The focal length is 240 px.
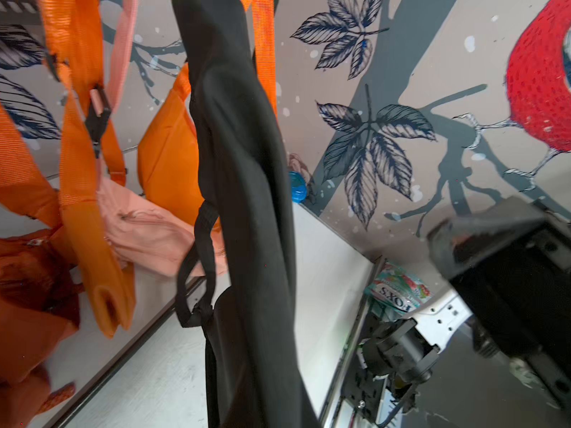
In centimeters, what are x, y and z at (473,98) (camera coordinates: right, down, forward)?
(35.0, -20.2, 47.4)

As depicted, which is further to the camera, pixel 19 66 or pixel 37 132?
pixel 37 132

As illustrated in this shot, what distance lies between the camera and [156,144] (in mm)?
347

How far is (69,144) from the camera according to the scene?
174mm

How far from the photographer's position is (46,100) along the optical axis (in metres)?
0.44

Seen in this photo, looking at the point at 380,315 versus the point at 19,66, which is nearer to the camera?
the point at 19,66

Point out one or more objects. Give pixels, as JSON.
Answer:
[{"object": "black bag", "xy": [245, 185]}]

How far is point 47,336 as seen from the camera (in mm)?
176

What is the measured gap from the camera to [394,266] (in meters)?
0.72

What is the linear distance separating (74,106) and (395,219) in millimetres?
688

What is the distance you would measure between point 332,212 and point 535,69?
492 mm

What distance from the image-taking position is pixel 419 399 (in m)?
0.52

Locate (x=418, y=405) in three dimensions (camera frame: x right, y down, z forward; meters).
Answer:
(0.266, 0.362, 0.515)

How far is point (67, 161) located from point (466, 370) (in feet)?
2.76

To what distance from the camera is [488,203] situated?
21.75 inches

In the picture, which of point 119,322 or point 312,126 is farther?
point 312,126

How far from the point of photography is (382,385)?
0.50 m

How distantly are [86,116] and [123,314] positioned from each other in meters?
0.19
